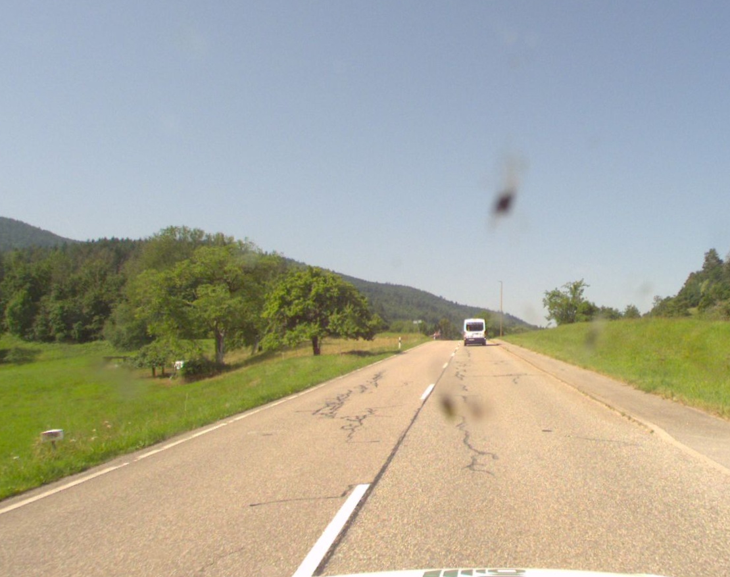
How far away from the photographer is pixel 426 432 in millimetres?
9598

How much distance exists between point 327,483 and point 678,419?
6316 mm

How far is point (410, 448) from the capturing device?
27.3 feet

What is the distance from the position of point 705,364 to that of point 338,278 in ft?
84.1

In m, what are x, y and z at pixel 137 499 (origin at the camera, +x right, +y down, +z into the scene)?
(-2.28, 2.16, 6.92)

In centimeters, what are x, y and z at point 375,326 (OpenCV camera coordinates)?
(96, 250, 4217)

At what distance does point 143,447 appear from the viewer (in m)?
10.3

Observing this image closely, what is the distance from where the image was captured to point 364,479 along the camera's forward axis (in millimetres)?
6776

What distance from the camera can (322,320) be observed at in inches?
1751

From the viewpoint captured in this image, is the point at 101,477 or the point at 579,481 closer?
the point at 579,481

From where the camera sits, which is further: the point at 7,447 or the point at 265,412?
the point at 7,447

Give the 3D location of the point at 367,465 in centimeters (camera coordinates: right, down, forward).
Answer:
(8, 206, 749)

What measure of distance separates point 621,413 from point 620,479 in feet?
16.1

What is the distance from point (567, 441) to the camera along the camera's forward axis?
831 centimetres

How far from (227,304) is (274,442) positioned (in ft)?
151

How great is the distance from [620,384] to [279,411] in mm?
8894

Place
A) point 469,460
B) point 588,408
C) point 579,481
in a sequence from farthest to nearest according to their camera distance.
point 588,408 > point 469,460 > point 579,481

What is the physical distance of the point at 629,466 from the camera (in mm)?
6708

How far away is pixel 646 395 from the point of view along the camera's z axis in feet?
44.0

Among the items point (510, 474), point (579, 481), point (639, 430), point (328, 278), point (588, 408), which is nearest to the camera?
point (579, 481)

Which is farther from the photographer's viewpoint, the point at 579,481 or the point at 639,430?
the point at 639,430

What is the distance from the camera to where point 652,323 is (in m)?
31.0

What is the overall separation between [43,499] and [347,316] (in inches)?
1384
